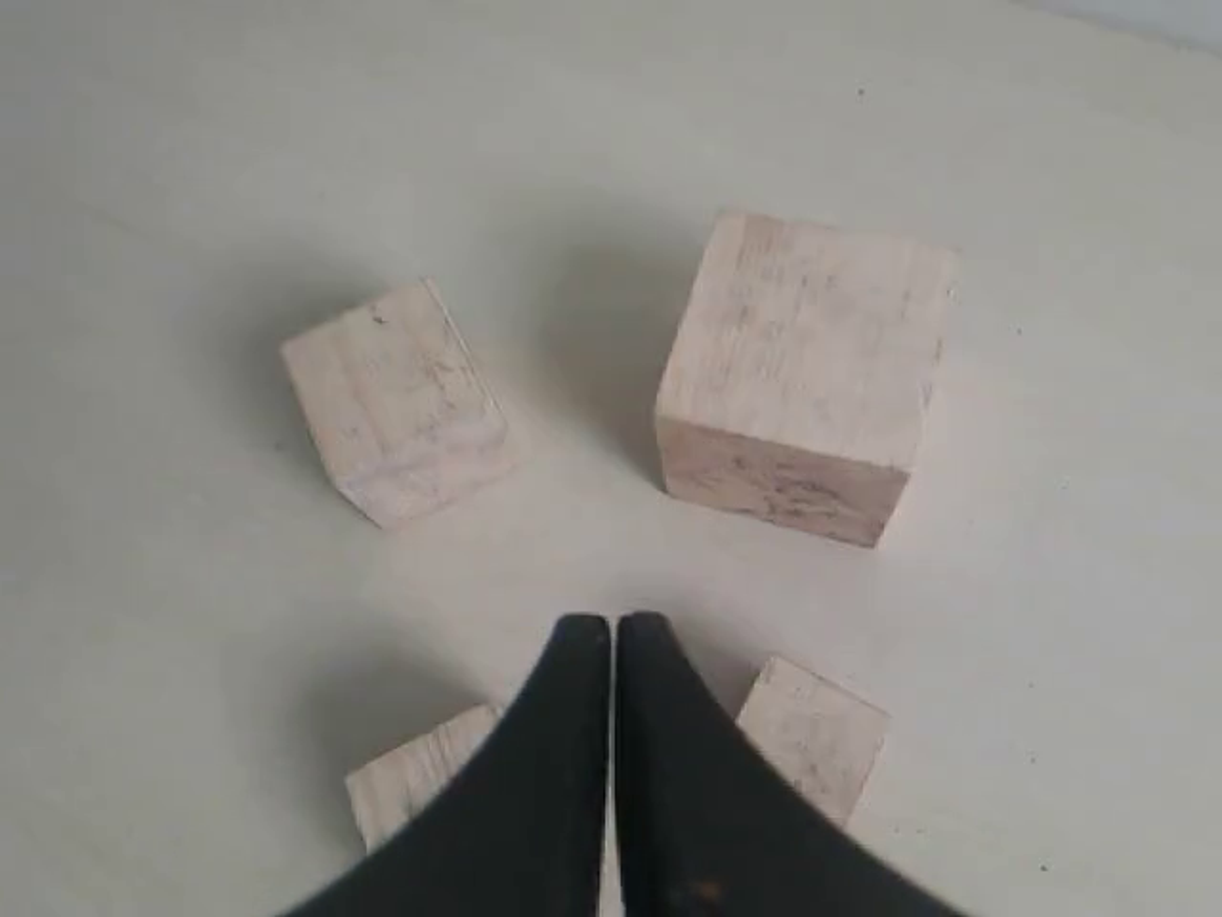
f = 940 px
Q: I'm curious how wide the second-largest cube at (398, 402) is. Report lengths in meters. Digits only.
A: 0.056
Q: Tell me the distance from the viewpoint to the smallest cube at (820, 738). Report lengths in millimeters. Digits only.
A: 275
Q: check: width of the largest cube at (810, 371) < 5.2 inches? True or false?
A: true
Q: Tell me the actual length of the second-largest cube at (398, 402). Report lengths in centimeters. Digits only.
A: 7.9
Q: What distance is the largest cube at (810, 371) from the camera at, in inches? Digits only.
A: 10.9
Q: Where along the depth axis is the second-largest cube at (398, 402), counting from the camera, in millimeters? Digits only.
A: 306
